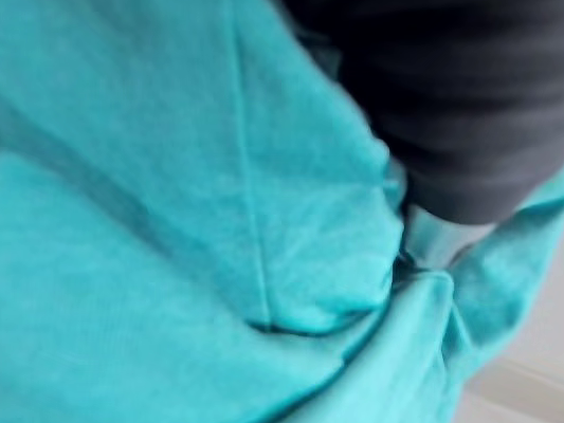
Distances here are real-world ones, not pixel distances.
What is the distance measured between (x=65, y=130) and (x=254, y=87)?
0.036 m

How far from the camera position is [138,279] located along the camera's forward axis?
0.210ft

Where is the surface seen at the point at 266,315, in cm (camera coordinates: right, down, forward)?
(-0.4, 2.4, 7.3)

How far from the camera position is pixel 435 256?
3.63 inches

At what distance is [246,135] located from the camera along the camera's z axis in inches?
2.53

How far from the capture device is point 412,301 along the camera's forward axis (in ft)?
0.290

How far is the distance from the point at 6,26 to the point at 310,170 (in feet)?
0.190

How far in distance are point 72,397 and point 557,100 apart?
0.111 metres

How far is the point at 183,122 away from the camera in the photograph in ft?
0.204

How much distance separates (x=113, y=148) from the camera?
6.2 cm

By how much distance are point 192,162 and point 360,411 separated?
0.236 feet

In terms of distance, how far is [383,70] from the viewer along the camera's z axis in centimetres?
6.7

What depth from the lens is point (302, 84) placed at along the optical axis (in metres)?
0.061

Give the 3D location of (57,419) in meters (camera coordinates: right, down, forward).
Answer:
(-0.042, 0.039, 0.062)

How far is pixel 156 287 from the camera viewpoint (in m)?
0.065

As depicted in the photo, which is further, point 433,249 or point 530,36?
point 433,249

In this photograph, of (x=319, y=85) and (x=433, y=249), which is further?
(x=433, y=249)

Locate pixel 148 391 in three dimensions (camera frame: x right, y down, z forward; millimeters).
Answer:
(-27, 36, 66)
